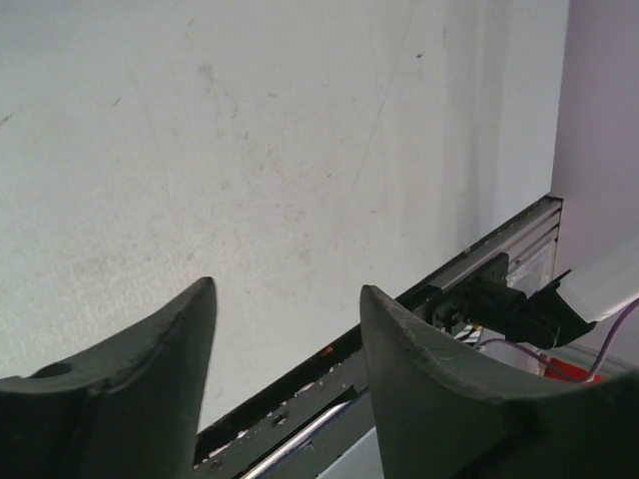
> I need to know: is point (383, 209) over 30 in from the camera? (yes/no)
No.
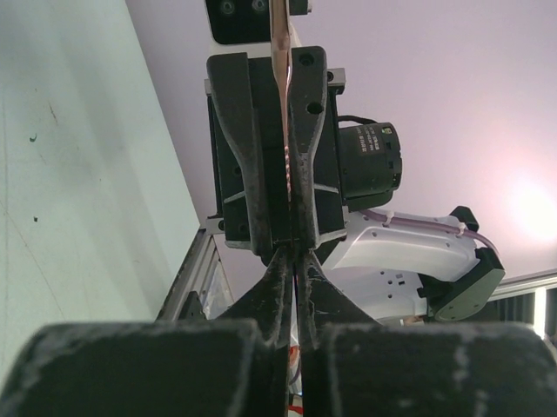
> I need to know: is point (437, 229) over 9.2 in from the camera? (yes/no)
Yes.
